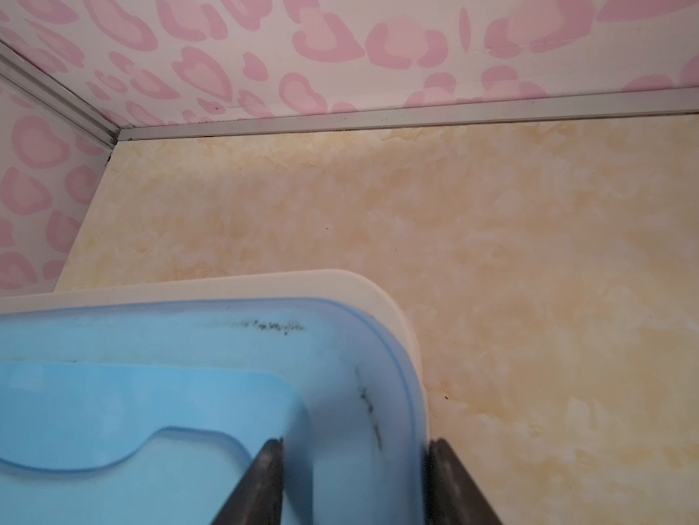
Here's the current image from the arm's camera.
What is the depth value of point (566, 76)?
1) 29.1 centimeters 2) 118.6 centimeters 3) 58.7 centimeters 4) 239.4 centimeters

1

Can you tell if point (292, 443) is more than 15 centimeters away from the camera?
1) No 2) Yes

1

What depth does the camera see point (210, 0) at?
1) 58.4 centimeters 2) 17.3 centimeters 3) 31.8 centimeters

3

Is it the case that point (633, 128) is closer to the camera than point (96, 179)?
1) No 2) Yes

2

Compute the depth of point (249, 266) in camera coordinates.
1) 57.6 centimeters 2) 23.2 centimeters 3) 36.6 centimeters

3

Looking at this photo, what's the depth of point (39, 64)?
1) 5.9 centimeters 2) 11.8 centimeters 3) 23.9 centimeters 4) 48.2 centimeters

4

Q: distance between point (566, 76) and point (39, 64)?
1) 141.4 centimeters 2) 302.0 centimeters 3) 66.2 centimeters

3

